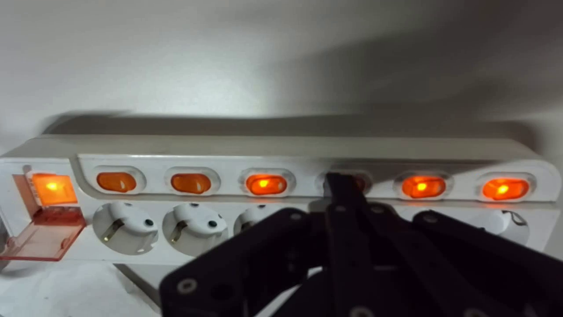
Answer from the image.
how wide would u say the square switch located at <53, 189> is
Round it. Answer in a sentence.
The physical width of the square switch located at <53, 189> comes out to 1 inch.
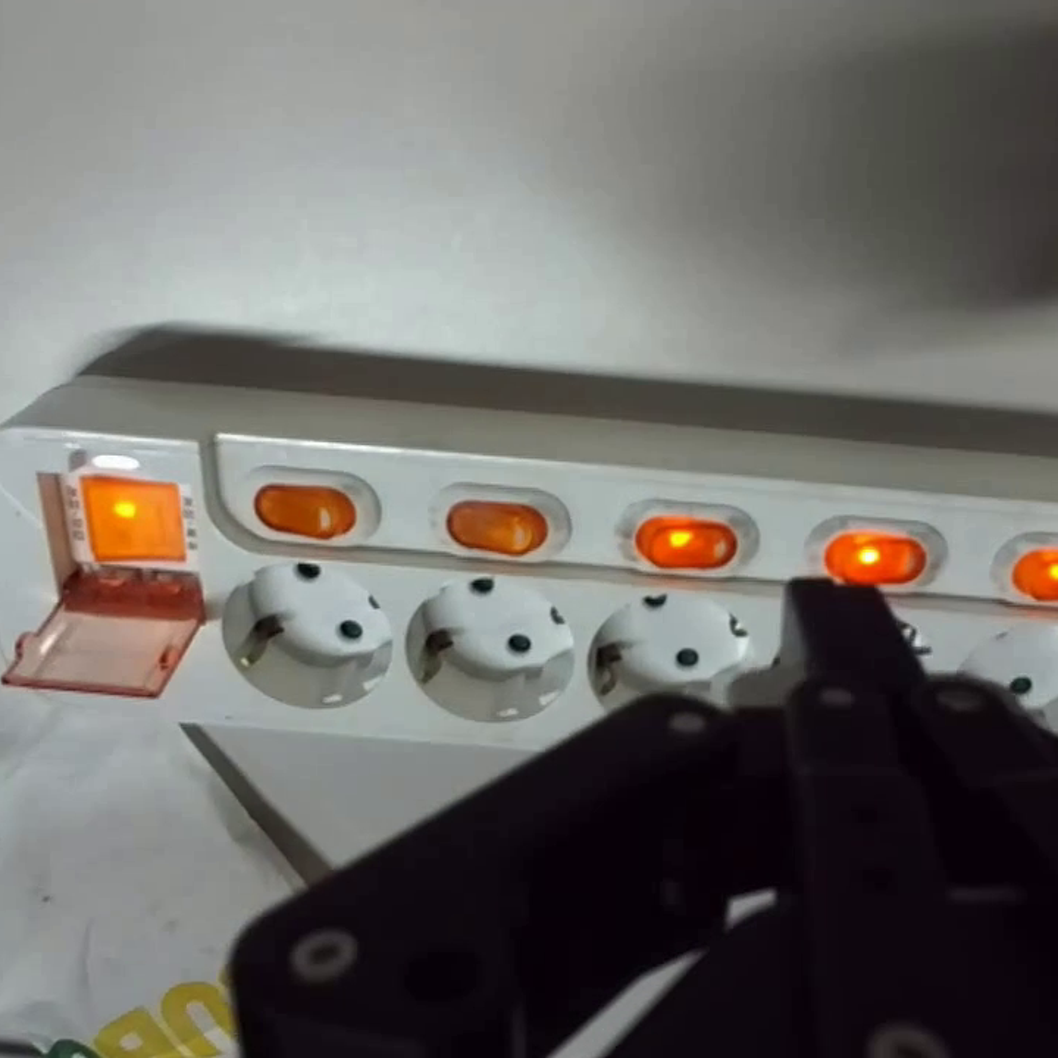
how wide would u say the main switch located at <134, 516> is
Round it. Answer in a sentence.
The physical width of the main switch located at <134, 516> comes out to 1 inch.
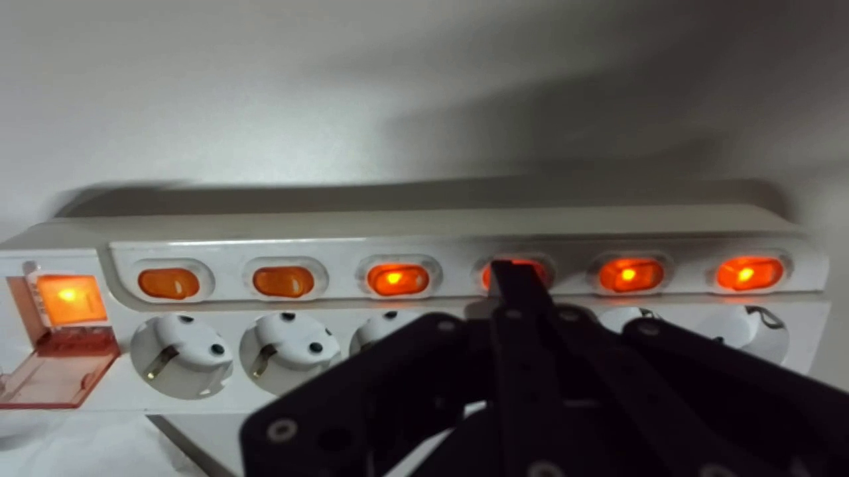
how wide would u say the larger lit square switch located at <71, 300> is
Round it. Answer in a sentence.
The physical width of the larger lit square switch located at <71, 300> comes out to 1 inch.
